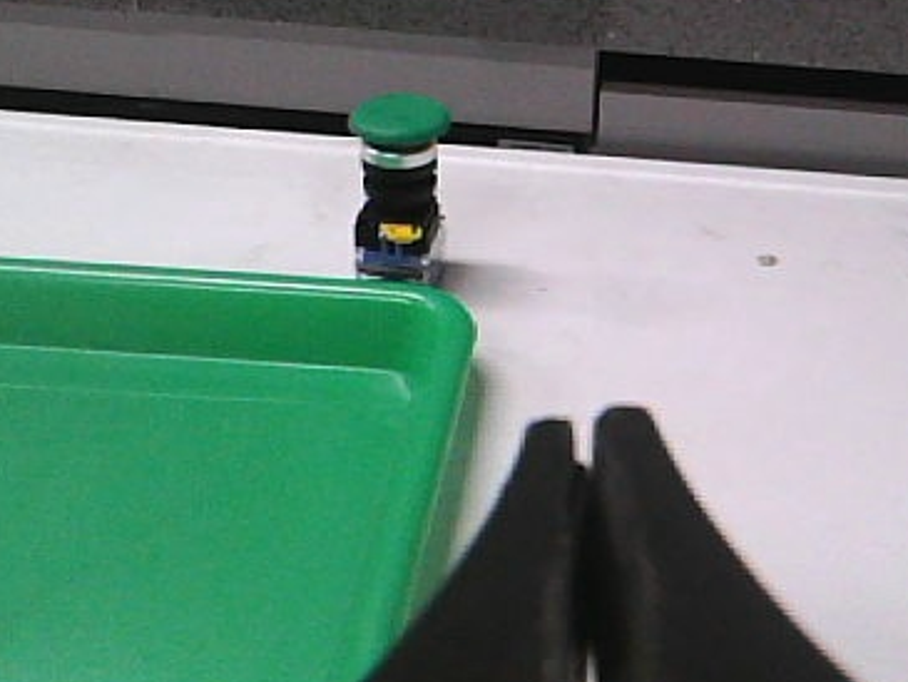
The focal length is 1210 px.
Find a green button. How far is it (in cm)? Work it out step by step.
Position in the image: (396, 120)
Edge pixels: (352, 120), (451, 120)
Apparent size = 451 - 352 = 99 px
True size ≈ 3.7 cm
Depth = focal length × true size / apparent size = 1210 × 3.7 / 99 = 45.2 cm
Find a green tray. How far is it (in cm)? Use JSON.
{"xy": [115, 511], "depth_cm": 37.4}
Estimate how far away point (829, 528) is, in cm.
38.2
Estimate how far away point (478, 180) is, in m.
0.585
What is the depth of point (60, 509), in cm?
37.4
